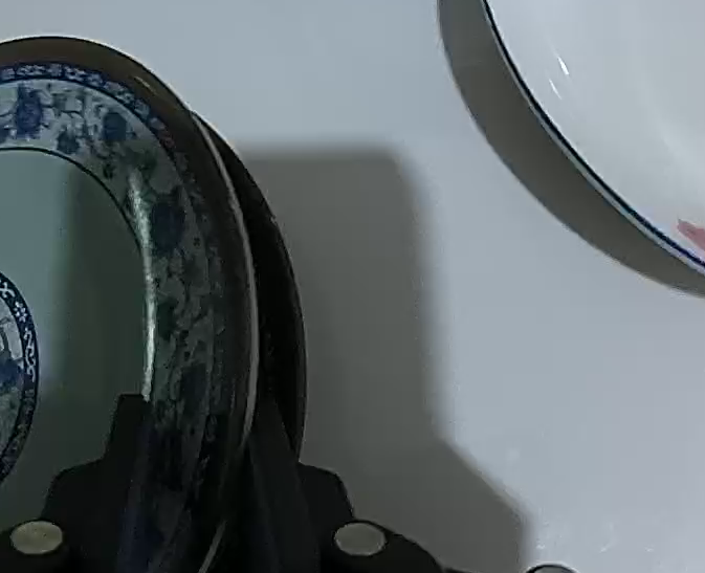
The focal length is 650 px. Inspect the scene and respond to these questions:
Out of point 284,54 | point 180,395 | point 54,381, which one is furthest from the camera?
point 284,54

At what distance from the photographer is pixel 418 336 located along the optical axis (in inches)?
6.10

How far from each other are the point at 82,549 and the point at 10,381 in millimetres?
91

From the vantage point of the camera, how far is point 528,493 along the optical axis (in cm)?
13.9

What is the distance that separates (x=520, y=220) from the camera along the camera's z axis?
15.9 cm

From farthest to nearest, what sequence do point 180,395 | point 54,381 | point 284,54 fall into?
point 284,54
point 54,381
point 180,395

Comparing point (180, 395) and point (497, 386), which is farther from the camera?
point (497, 386)

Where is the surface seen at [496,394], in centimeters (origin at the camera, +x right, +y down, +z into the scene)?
(3.4, 2.5, 14.8)

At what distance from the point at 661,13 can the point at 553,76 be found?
0.060 meters

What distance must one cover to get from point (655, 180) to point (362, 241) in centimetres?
8.0

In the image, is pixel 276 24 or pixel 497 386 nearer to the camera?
pixel 497 386

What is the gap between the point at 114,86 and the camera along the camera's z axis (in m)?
0.147

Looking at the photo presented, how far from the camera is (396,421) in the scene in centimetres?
14.9

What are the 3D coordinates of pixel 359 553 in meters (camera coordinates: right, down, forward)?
(0.002, 0.034, 0.079)

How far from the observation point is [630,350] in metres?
0.145

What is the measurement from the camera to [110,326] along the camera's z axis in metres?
0.144

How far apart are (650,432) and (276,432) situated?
3.54 inches

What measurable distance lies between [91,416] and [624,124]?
15.6 centimetres

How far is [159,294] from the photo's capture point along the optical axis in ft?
0.456

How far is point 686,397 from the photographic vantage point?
139 millimetres

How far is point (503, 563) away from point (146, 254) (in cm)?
11.0

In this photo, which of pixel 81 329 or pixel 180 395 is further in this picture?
pixel 81 329

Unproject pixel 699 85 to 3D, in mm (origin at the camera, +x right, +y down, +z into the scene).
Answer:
(104, -54, 161)
